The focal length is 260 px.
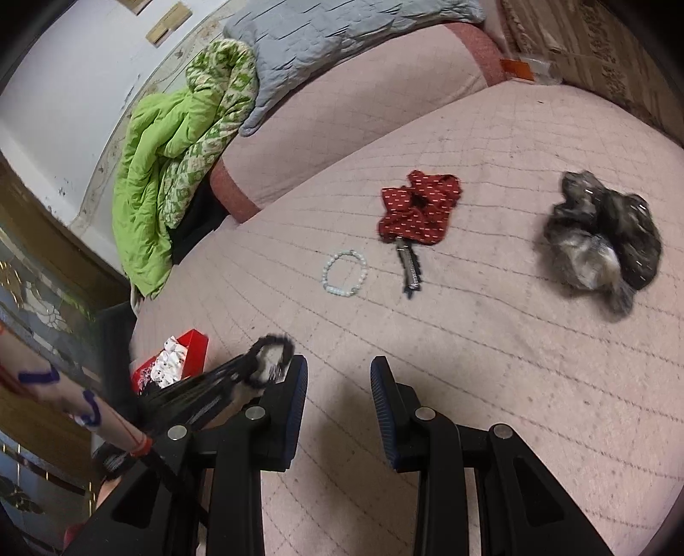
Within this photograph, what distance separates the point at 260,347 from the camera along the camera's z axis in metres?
0.258

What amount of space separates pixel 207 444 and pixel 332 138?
0.560 metres

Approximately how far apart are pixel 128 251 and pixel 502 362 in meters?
0.927

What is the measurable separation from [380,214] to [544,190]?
0.189 metres

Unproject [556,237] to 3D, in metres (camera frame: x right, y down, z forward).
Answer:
(0.149, -0.040, 0.130)

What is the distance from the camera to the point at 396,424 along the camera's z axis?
0.074m

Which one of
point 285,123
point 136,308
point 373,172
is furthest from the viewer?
point 136,308

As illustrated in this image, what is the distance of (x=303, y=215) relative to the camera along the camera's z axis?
0.409 meters

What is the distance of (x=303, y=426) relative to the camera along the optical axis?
0.632 ft

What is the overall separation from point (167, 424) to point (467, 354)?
0.194 m

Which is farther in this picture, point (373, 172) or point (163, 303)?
point (163, 303)

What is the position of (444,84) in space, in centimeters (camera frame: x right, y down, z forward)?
(22.0, -43.5, 37.6)

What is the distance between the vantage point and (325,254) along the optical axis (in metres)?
0.314

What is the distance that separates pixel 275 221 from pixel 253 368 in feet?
1.011

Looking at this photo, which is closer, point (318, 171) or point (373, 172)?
point (373, 172)

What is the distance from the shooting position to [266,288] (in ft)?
1.126

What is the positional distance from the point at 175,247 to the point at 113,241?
2.341ft

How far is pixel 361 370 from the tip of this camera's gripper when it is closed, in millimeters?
73

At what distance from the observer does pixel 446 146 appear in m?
0.303

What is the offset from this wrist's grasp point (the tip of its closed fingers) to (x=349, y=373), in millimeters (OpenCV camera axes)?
(8, 25, 72)

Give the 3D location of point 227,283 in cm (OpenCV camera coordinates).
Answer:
(-19.1, -2.1, 43.1)

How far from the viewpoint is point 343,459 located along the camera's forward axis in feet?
0.516

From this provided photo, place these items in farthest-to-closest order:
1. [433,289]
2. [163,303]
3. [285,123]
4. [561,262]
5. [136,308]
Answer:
1. [136,308]
2. [163,303]
3. [285,123]
4. [433,289]
5. [561,262]

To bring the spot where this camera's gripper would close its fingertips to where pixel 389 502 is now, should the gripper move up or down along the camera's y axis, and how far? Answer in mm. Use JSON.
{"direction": "down", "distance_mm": 89}

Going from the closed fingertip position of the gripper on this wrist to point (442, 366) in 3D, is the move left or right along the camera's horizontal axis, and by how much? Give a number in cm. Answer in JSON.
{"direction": "right", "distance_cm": 6.9}

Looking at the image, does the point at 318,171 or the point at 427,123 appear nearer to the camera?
the point at 427,123

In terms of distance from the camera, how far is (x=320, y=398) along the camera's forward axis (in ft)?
0.660
